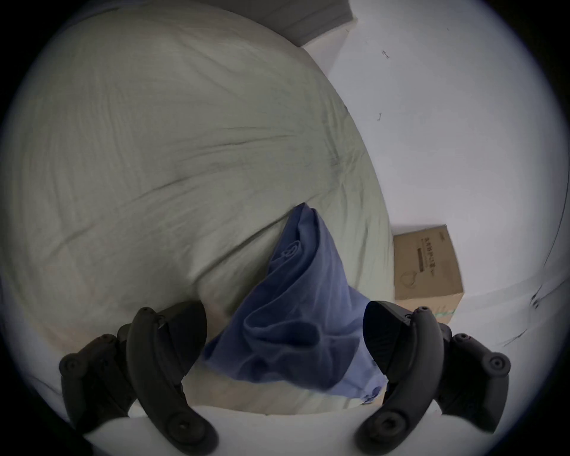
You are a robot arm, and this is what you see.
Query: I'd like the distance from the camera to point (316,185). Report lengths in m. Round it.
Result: It's about 0.21 meters away.
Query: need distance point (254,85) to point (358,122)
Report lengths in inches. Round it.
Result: It's about 37 inches.
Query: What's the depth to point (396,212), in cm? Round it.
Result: The depth is 110 centimeters.
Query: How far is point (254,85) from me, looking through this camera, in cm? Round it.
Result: Estimated at 15 centimeters.
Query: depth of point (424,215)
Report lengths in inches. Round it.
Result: 40 inches or so.
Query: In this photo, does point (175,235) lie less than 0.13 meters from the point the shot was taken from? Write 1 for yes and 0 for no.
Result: 1
